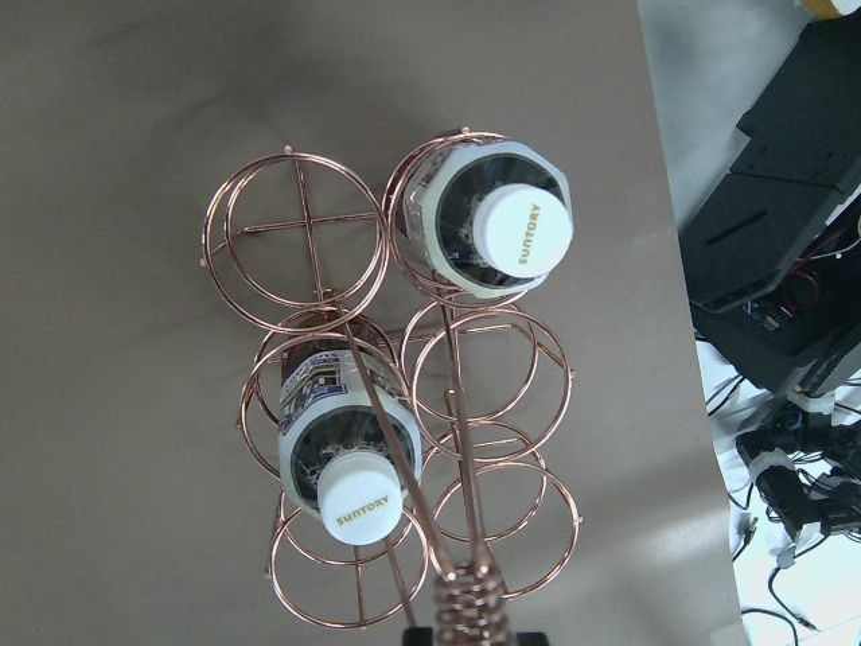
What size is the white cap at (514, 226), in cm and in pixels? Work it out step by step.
Real span ≈ 3.9 cm
Endpoints: (478, 208), (565, 252)
Apparent span = sqrt((565 - 478)^2 + (252 - 208)^2) = 97 px
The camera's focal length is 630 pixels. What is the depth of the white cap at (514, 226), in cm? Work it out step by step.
Depth = focal length * real span / apparent span = 630 * 3.9 / 97 = 25.3 cm
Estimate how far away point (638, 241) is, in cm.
44.9
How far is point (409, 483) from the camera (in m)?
0.247
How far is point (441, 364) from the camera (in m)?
0.453
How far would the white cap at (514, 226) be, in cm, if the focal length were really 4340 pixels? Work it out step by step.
Depth = focal length * real span / apparent span = 4340 * 3.9 / 97 = 174.5 cm
